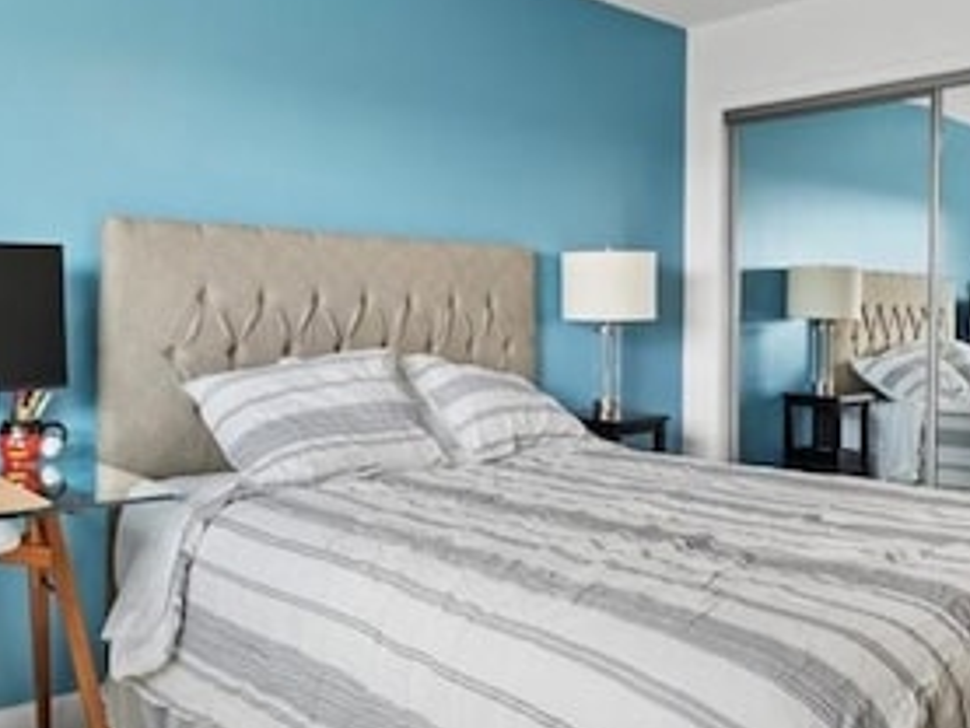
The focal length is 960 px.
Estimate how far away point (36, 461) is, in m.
2.365
